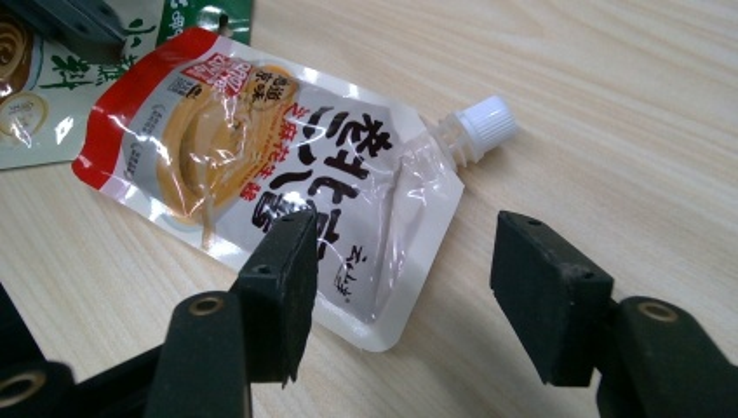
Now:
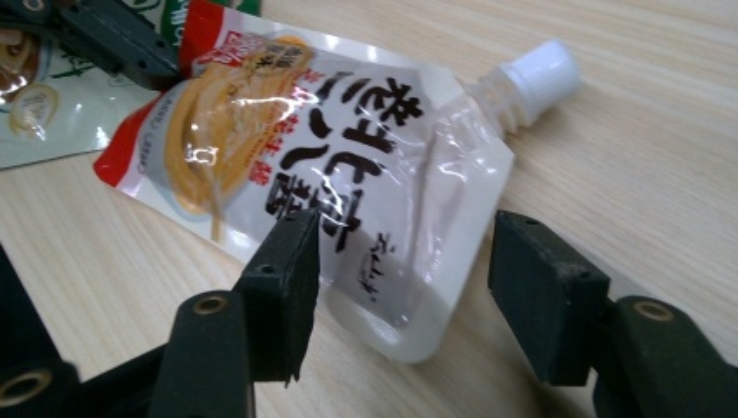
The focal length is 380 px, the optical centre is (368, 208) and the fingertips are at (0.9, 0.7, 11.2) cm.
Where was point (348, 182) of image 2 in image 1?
[328, 202]
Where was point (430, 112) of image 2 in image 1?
[398, 145]
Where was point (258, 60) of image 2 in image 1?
[252, 91]
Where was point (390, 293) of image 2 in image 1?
[362, 295]
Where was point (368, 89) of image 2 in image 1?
[346, 123]
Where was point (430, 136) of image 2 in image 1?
[398, 166]
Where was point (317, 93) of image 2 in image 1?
[304, 127]
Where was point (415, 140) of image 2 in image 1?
[384, 168]
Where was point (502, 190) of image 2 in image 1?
[454, 213]
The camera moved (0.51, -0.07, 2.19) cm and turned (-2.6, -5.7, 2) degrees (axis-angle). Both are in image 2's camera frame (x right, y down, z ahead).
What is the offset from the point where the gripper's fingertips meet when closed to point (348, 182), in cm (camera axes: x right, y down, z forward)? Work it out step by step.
In image 1: (328, 202)
Lens distortion: small
Corrected for the turn = (328, 202) rotated by (2.6, 5.7, -2) degrees = (365, 186)
Disparity in x = 365 - 348 = 17 px
Pixels from centre = 365 - 368 = -3 px
Depth = (focal length * move right - pixels from centre * move ahead) / disparity = (380 * 0.51 - (-3) * 2.19) / 17 = (193.8 - (-6.57)) / 17 = 200.37 / 17 = 11.8 cm
Right of the camera = (x - centre x) * depth / focal length = (348 - 368) * 11.8 / 380 = -0.6 cm
Down from the camera = (y - centre y) * depth / focal length = (182 - 208) * 11.8 / 380 = -0.8 cm
From the fingertips = (right, down, depth) - fingertips = (-0.6, -0.8, 11.8) - (0.9, 0.7, 11.2) = (-1.5, -1.5, 0.6) cm
Between the fingers? maybe
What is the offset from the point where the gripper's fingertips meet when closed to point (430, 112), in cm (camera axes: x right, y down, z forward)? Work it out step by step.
In image 1: (398, 145)
Lens distortion: small, but there's too little parallax to triangulate reliably
Depth: about 11.8 cm
Right of the camera = (x - centre x) * depth / focal length = (430 - 368) * 11.8 / 380 = 1.9 cm
Down from the camera = (y - centre y) * depth / focal length = (112 - 208) * 11.8 / 380 = -3.0 cm
From the fingertips = (right, down, depth) - fingertips = (1.9, -3.0, 11.8) - (0.9, 0.7, 11.2) = (1.0, -3.7, 0.6) cm
Between the fingers? no
